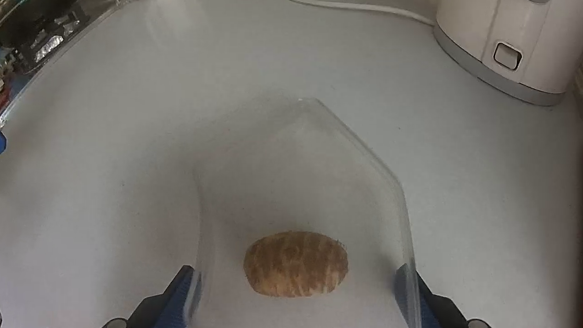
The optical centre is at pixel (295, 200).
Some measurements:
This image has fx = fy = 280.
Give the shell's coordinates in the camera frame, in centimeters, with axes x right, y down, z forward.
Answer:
(-0.4, 2.7, 10.7)
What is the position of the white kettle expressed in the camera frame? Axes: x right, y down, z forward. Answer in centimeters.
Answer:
(14.1, -12.2, 12.3)
